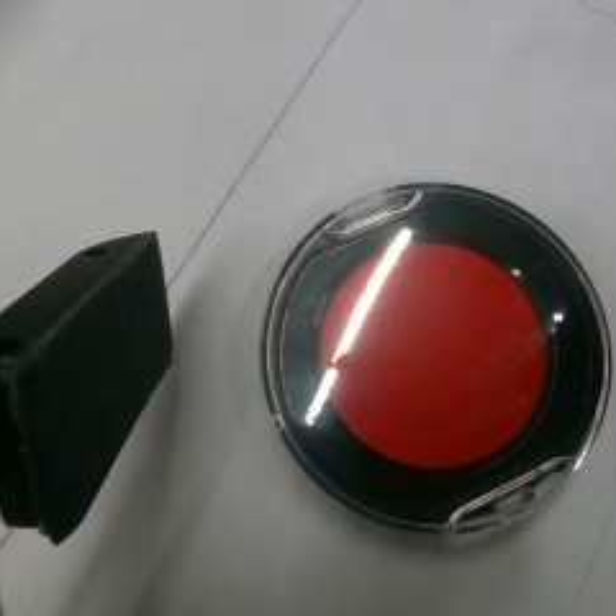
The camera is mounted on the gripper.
For a two-finger grasp, how wide is the round red-centred disc? [cm] A rough figure will do.
Answer: 4cm
Depth to the round red-centred disc, please. [cm] A rough figure will do.
Answer: 10cm
